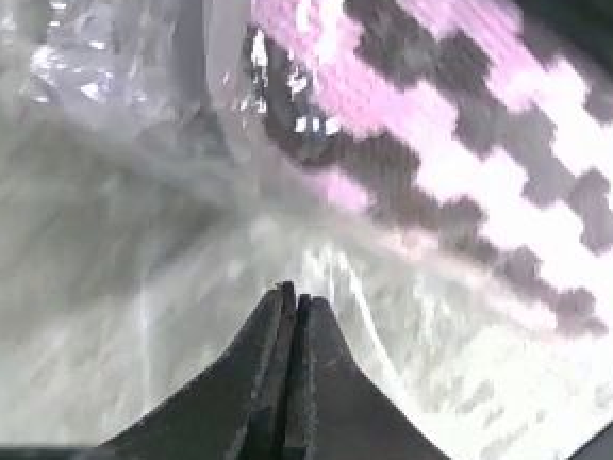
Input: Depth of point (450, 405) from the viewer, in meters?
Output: 0.254 m
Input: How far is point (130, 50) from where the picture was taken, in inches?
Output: 6.5 in
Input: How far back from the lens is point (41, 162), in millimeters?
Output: 164 mm
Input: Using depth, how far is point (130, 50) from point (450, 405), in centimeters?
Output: 14.8 cm
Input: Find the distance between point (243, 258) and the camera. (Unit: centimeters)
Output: 19.6 cm
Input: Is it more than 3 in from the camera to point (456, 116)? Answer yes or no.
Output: yes
